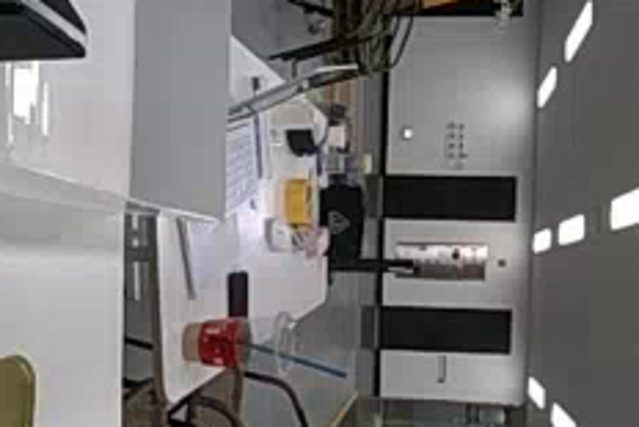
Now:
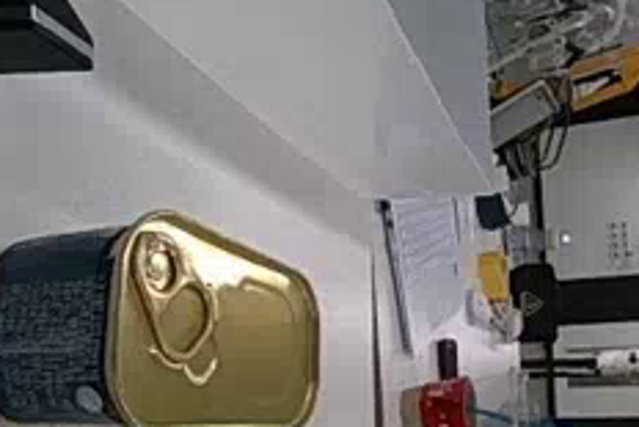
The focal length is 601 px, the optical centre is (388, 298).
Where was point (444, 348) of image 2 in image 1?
[234, 281]
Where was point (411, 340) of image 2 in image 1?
[195, 284]
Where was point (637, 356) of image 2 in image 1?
[459, 253]
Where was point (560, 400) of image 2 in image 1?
[386, 291]
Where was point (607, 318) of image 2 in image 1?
[436, 215]
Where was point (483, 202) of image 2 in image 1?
[293, 135]
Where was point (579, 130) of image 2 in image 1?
[431, 25]
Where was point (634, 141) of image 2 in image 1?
[480, 45]
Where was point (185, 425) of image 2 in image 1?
out of view
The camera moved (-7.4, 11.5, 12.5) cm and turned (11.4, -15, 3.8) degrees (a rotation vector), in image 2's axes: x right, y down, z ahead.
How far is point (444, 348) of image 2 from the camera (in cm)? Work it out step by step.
Match in image 1: (234, 281)
Lens distortion: small
Without the rotation = (234, 281) rotated by (-11.4, 15, -3.8) degrees = (397, 406)
Disparity in y = 406 - 348 = 58 px
Pixels from centre = 406 - 298 = 108 px
Depth = (focal length × move down - pixels from centre × move ahead) / disparity = (601 × 11.5 - 108 × 12.5) / 58 = (6911.5 - 1350) / 58 = 5561.5 / 58 = 95.9 cm
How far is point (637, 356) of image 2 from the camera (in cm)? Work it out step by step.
Match in image 1: (459, 253)
Lens distortion: small
Without the rotation = (459, 253) rotated by (-11.4, 15, -3.8) degrees = (629, 364)
Disparity in x = 629 - 637 = -8 px, too small to triangulate
Depth ≈ 798.2 cm
